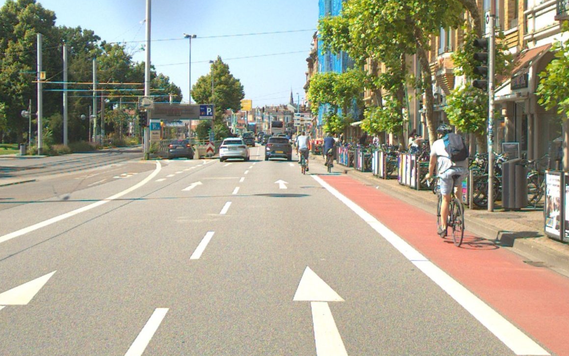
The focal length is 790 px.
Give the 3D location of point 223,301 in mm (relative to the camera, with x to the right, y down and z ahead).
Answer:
(-571, 1099, 7529)

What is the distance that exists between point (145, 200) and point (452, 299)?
1386 cm

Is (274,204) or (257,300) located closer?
(257,300)

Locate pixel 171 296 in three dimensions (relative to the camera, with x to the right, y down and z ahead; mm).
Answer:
(-1095, 1092, 7784)

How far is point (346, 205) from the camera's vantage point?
1835 centimetres

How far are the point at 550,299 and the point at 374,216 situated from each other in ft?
26.3

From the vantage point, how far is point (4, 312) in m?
7.32

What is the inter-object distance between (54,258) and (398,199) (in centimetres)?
1228

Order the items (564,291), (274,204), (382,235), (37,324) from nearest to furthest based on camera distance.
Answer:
1. (37,324)
2. (564,291)
3. (382,235)
4. (274,204)

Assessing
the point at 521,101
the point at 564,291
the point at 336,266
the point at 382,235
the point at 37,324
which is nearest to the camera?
the point at 37,324

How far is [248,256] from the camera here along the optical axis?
10371mm

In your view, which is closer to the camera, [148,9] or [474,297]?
[474,297]

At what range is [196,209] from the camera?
17.3 m

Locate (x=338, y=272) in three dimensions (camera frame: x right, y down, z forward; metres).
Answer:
(0.62, 1.03, 9.15)

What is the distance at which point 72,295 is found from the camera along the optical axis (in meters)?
7.93

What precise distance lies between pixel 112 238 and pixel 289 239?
2770mm

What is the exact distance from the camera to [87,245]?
1165 centimetres

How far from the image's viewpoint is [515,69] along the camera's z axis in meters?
23.8

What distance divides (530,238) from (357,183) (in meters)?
16.4

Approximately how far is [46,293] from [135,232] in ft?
17.2

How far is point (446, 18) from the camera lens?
23.7 meters

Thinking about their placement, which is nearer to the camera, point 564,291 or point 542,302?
point 542,302

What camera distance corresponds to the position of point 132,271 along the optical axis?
9280 millimetres
